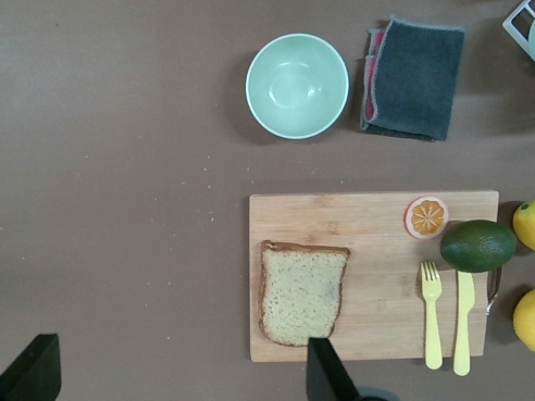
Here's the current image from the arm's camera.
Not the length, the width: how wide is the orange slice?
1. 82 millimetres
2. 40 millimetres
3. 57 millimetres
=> 3
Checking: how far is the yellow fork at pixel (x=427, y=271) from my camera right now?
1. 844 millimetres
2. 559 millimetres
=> 2
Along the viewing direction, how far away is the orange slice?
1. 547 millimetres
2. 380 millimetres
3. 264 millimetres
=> 1
